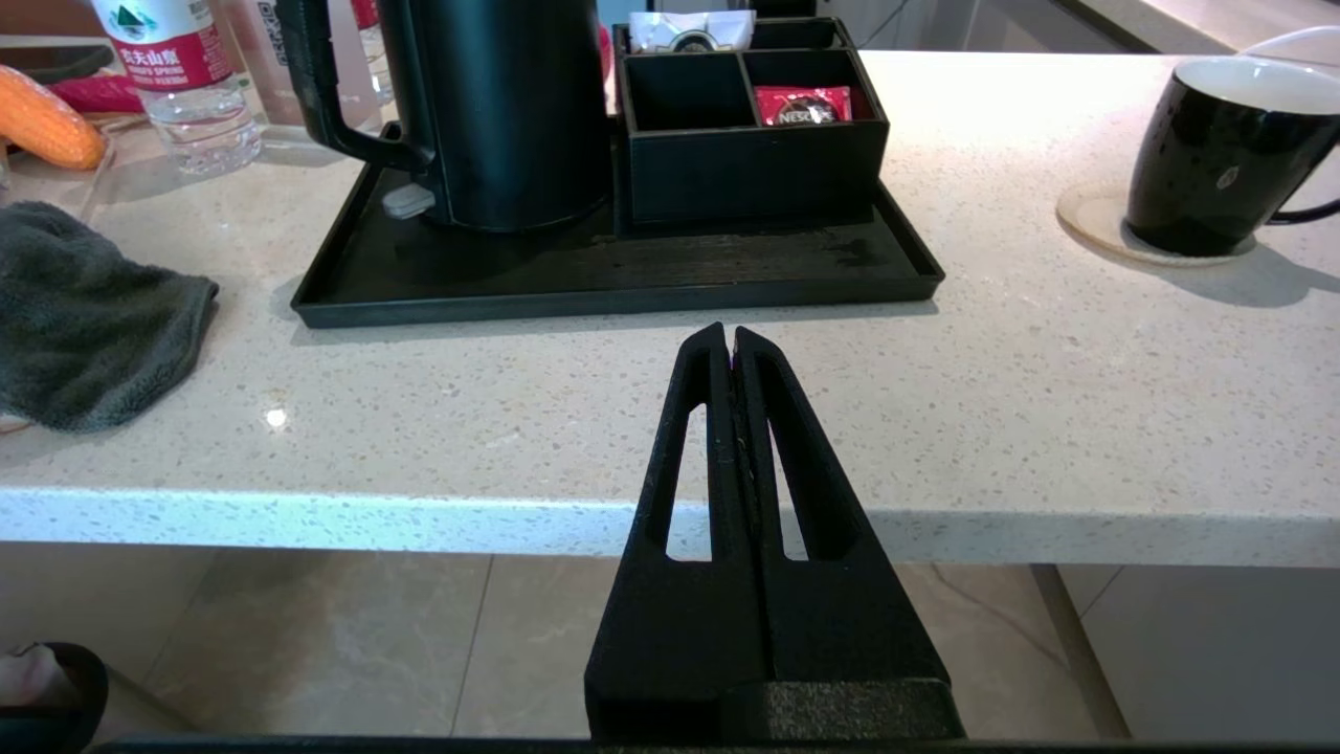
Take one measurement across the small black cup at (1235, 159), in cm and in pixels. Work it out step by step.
Real size ≈ 12.1 cm
Opposite edges: (1206, 257), (1265, 60)
Apparent size = √((1265 − 1206)² + (257 − 60)²) = 206 px
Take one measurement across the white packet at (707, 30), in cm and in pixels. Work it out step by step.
Real size ≈ 8.8 cm
Opposite edges: (628, 32), (753, 30)
Apparent size = √((753 − 628)² + (32 − 30)²) = 125 px
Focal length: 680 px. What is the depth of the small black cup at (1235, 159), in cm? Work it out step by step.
Distance from the camera = focal length × real size ÷ apparent size = 680 × 12.1 ÷ 206 = 39.9 cm
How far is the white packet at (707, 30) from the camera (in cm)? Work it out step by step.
Distance from the camera = focal length × real size ÷ apparent size = 680 × 8.8 ÷ 125 = 47.9 cm
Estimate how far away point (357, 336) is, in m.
0.365
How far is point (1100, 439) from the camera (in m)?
0.315
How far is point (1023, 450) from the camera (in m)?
0.309
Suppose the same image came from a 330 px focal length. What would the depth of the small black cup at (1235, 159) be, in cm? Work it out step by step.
Distance from the camera = focal length × real size ÷ apparent size = 330 × 12.1 ÷ 206 = 19.4 cm
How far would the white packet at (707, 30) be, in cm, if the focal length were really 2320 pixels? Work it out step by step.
Distance from the camera = focal length × real size ÷ apparent size = 2320 × 8.8 ÷ 125 = 163.3 cm
